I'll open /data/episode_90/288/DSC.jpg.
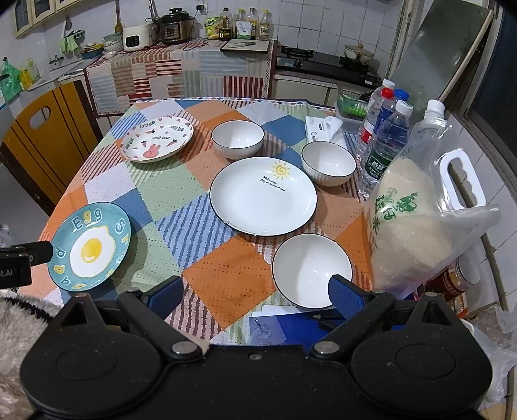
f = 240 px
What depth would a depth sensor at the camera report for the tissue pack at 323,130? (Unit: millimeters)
Approx. 540 mm
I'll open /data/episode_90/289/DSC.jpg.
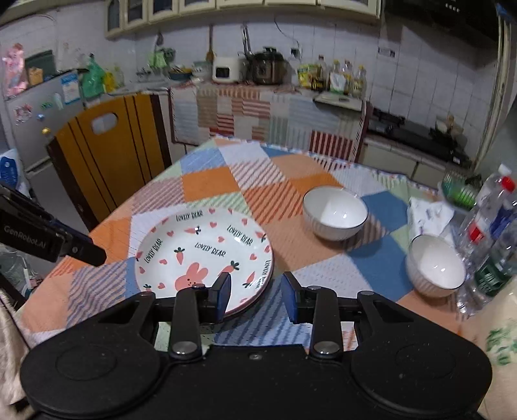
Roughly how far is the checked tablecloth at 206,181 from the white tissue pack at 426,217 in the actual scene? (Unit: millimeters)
Approx. 495 mm
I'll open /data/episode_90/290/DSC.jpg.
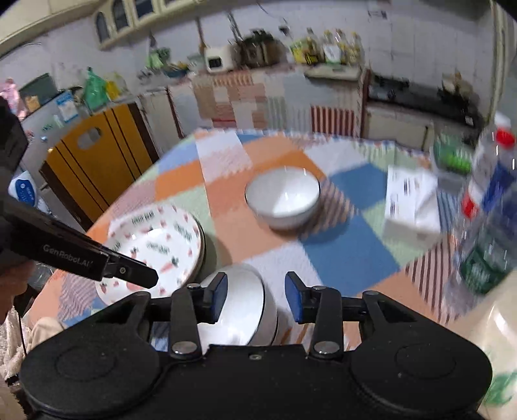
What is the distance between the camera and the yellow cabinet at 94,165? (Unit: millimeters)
Approx. 655 mm
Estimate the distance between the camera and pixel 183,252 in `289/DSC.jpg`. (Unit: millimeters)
Approx. 367 mm
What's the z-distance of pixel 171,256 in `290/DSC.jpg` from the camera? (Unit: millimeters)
Approx. 363 mm
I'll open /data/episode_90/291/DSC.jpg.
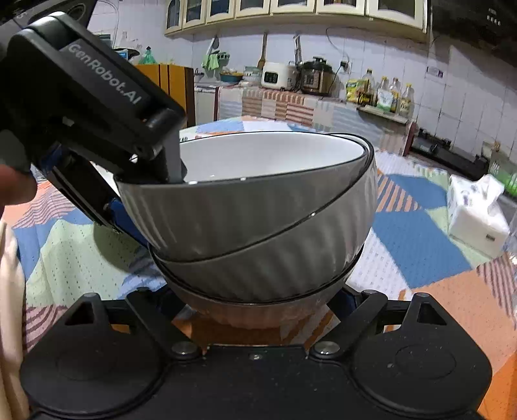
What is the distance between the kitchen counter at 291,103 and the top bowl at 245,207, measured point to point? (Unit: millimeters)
Approx. 1481 mm
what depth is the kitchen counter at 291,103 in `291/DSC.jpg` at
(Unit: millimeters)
Approx. 1327 mm
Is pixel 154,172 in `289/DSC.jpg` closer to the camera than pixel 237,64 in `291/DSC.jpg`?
Yes
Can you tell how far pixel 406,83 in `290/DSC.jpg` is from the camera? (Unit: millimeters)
Approx. 1025 mm
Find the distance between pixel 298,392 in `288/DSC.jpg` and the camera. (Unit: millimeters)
Approx. 43 mm
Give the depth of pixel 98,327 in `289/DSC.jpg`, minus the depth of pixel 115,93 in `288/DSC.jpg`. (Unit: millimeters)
-1297 mm
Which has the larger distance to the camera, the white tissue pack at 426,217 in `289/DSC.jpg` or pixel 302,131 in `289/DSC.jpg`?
Pixel 302,131 in `289/DSC.jpg`
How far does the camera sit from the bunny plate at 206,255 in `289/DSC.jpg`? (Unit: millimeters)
Approx. 363 mm
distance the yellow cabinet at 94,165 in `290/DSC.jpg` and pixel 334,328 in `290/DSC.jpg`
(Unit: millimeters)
Approx. 843 mm
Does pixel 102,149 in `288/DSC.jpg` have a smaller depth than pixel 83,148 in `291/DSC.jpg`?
No
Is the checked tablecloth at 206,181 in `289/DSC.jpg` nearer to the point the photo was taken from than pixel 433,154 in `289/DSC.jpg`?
Yes
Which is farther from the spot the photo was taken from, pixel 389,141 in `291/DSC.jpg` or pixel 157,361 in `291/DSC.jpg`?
Pixel 389,141 in `291/DSC.jpg`
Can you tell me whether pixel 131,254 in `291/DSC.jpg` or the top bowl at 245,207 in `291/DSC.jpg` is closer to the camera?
The top bowl at 245,207 in `291/DSC.jpg`
